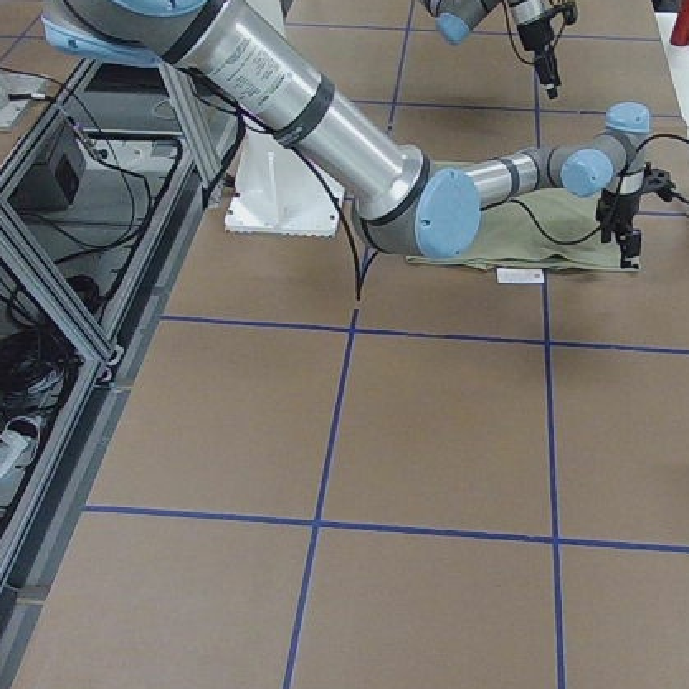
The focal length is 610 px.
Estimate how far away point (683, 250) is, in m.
1.388
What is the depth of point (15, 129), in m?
1.664
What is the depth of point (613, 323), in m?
1.268
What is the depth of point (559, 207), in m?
1.459
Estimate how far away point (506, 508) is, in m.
1.038
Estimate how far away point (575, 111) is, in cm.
168.9
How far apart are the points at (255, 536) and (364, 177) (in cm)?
61.8
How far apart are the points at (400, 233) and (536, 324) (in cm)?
54.2
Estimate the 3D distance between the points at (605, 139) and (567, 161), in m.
0.078
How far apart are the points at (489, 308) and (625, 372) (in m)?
0.303
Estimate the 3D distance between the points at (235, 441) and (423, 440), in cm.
34.3
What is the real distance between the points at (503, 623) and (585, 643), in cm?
12.5
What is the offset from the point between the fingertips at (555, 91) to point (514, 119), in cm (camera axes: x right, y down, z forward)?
-7.0, -1.5, 21.5
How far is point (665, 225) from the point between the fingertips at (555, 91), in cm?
41.2
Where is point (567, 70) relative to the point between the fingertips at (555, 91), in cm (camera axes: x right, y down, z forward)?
10.6, -21.6, 35.6
